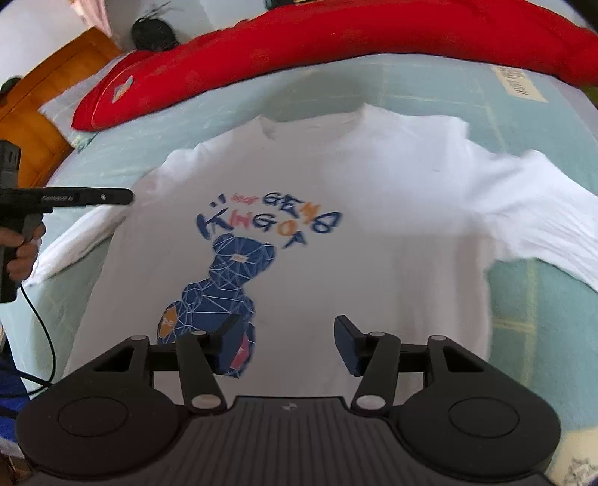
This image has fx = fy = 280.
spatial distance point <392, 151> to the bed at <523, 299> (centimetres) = 18.1
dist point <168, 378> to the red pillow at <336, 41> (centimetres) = 56.5
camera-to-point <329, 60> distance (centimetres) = 43.5
